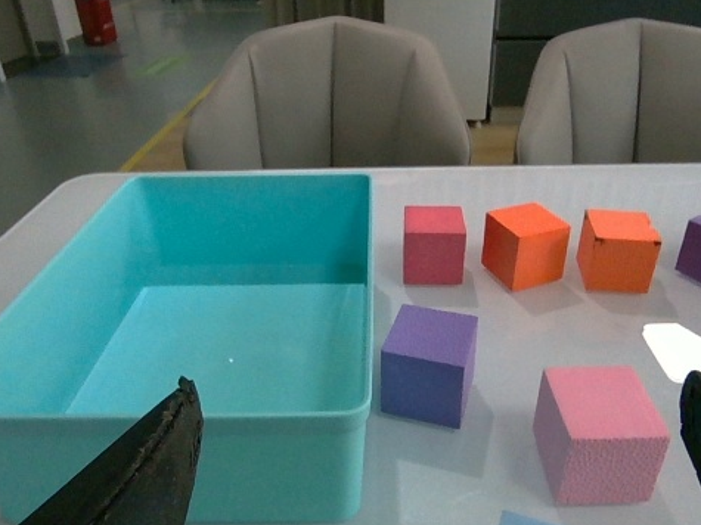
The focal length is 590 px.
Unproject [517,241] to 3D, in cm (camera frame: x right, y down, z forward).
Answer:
(15.4, -2.0, 53.8)

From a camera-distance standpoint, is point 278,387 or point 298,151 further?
point 298,151

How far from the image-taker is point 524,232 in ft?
1.78

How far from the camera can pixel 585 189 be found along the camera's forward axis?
2.533 feet

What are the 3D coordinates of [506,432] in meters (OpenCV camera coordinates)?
(0.113, 0.122, 0.420)

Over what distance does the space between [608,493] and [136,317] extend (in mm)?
412

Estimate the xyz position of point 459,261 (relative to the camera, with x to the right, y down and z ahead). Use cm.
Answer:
(10.6, -0.1, 56.7)

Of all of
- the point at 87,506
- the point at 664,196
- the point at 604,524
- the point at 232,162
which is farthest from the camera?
the point at 232,162

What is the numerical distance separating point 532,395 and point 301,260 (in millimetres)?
268

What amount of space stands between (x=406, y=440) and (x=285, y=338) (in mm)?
149

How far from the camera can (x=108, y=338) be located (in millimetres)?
512

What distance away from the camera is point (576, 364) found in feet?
1.57

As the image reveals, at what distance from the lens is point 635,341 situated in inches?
19.72

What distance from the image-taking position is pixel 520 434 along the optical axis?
0.42 m

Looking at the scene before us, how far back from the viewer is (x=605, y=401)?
1.160 ft

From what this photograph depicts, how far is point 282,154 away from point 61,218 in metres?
0.40

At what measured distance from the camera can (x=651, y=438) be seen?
329mm

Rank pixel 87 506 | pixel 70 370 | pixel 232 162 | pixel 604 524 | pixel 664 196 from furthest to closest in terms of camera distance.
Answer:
pixel 232 162
pixel 664 196
pixel 70 370
pixel 604 524
pixel 87 506

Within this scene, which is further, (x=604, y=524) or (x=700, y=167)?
(x=700, y=167)

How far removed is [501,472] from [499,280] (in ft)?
0.77

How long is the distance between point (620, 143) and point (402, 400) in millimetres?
783

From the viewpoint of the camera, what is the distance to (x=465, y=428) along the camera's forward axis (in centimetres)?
42.4

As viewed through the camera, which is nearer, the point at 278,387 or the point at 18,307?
the point at 18,307
